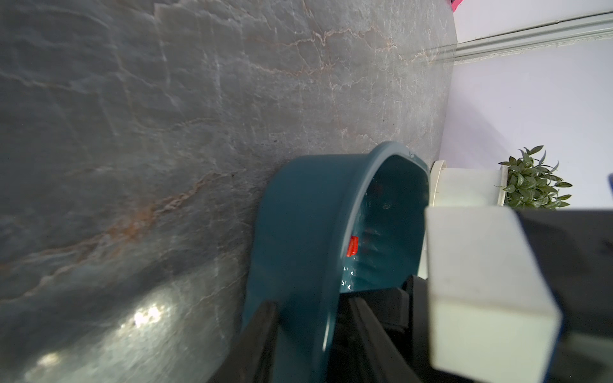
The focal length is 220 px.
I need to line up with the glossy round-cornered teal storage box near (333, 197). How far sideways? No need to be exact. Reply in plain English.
From here, 1 centimeter right.
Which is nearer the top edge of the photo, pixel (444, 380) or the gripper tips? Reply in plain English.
The gripper tips are closer to the top edge than pixel (444, 380).
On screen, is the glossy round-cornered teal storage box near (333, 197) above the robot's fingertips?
Yes.
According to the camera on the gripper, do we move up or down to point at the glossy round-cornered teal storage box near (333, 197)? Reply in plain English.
Needs to go up.
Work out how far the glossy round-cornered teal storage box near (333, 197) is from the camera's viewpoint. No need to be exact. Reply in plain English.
The depth is 9 centimeters.
